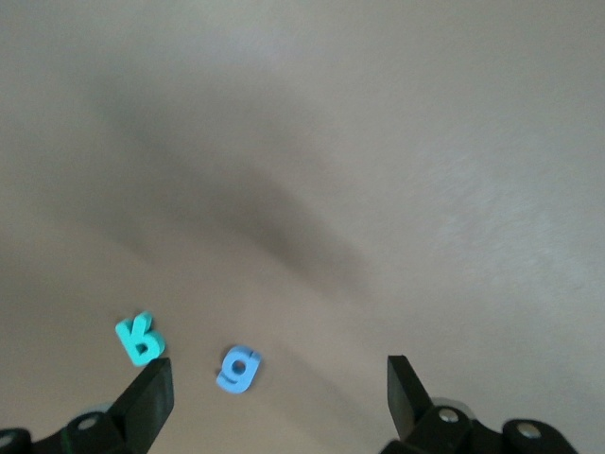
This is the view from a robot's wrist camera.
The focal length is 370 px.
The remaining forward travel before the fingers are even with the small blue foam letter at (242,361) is 8.9 cm.
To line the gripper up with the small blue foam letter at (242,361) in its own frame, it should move 3.2 cm left and 4.5 cm down.
